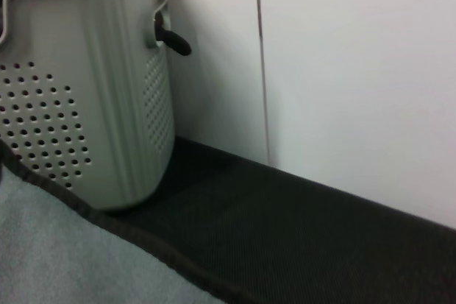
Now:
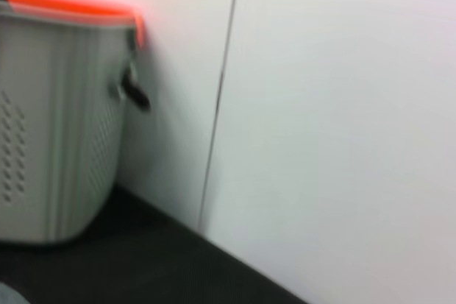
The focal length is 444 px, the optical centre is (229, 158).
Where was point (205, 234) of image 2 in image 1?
[276, 167]
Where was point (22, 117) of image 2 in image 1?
[67, 88]
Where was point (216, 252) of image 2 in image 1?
[292, 181]
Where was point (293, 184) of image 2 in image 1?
[360, 93]
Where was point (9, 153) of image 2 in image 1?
[65, 128]
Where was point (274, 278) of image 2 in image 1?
[358, 196]
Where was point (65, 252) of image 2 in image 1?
[145, 210]
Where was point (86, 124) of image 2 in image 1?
[130, 81]
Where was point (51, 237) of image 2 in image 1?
[128, 198]
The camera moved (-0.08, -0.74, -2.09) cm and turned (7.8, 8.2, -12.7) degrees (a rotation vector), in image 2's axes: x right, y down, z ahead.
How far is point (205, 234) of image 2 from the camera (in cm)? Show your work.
Match in image 1: (276, 167)
Lens distortion: small
Corrected for the turn = (276, 167) rotated by (-7.8, -8.2, 12.7) degrees = (203, 231)
Disparity in y = 231 − 234 = -3 px, too small to triangulate
Depth by eye ≈ 49.8 cm
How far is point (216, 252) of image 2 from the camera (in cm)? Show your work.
Match in image 1: (292, 181)
Lens distortion: small
Corrected for the turn = (292, 181) rotated by (-7.8, -8.2, 12.7) degrees = (216, 248)
Disparity in y = 248 − 252 = -4 px, too small to triangulate
Depth by eye ≈ 44.4 cm
